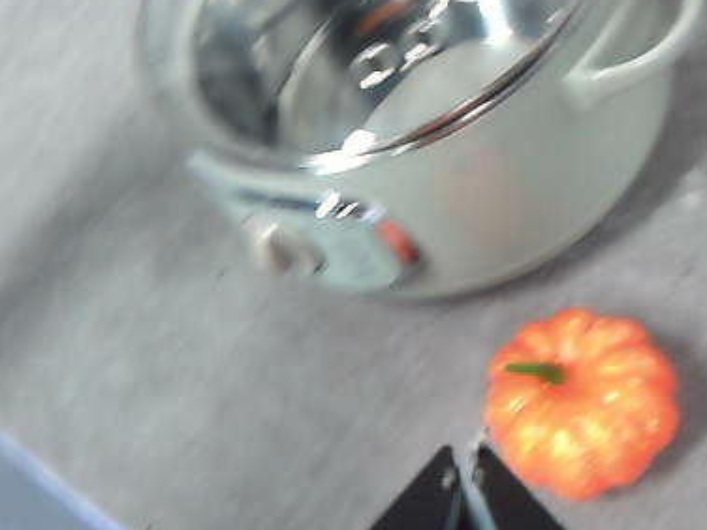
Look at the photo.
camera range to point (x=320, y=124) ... 51 centimeters
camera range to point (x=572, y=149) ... 36 centimeters
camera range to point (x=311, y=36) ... 52 centimeters
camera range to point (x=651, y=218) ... 43 centimeters
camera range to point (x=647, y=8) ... 36 centimeters
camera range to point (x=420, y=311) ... 46 centimeters
